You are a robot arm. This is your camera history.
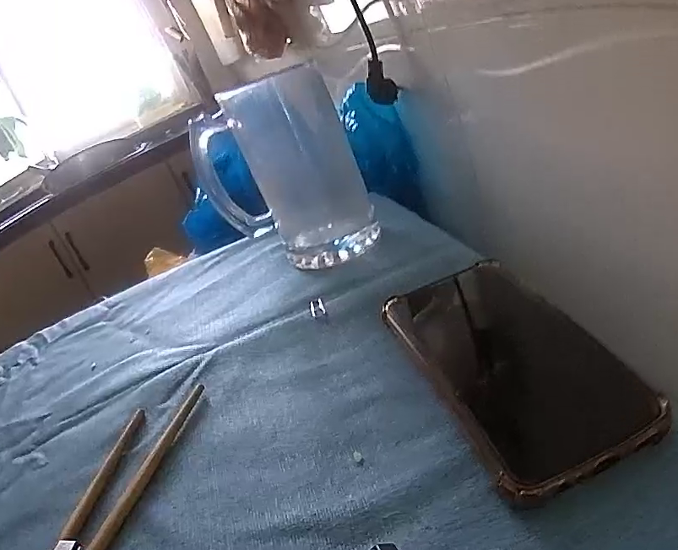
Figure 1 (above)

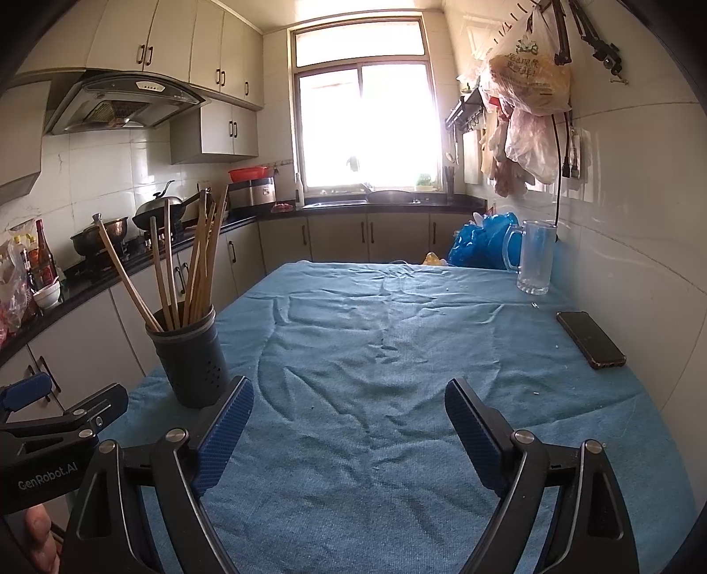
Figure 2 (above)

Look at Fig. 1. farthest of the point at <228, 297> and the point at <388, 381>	the point at <228, 297>
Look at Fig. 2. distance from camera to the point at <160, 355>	229 millimetres
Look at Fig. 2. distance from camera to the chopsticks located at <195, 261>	267 millimetres
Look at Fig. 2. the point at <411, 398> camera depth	269 millimetres
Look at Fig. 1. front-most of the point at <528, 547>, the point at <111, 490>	the point at <528, 547>
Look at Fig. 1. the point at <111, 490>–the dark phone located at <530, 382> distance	210 millimetres
